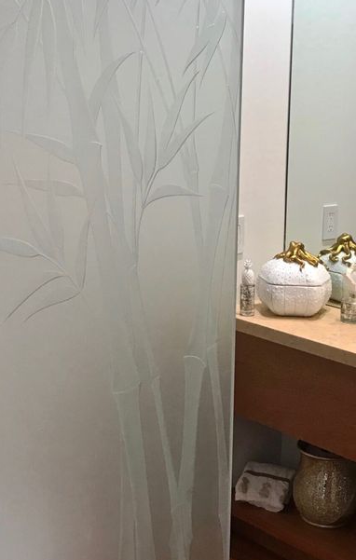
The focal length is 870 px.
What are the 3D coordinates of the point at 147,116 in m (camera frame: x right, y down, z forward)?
(-0.04, -0.23, 1.19)

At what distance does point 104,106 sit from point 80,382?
1.21 feet

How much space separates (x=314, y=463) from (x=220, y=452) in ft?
4.62

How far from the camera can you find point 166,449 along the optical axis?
1.32m

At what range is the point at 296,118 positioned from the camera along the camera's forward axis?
2819 millimetres

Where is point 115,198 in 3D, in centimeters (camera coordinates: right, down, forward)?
(-8, -11, 117)

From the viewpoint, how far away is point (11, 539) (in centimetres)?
112

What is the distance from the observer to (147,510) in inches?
51.5

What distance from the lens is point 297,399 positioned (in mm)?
2565

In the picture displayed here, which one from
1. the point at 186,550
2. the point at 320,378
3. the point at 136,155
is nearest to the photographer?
the point at 136,155

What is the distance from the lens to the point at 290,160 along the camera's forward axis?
286 cm

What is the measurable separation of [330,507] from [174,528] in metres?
1.49

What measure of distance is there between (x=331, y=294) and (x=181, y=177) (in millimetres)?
1592

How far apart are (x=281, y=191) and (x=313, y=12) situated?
588 millimetres

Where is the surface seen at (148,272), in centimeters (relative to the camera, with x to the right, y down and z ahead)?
(-4, -1, 124)

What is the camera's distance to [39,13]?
1.02 m

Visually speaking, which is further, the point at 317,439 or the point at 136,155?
the point at 317,439

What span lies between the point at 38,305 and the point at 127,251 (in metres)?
0.16

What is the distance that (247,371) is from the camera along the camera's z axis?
269 cm

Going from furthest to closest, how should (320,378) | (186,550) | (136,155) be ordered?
(320,378) > (186,550) > (136,155)

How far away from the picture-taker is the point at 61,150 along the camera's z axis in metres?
1.08

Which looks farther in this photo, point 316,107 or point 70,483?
point 316,107
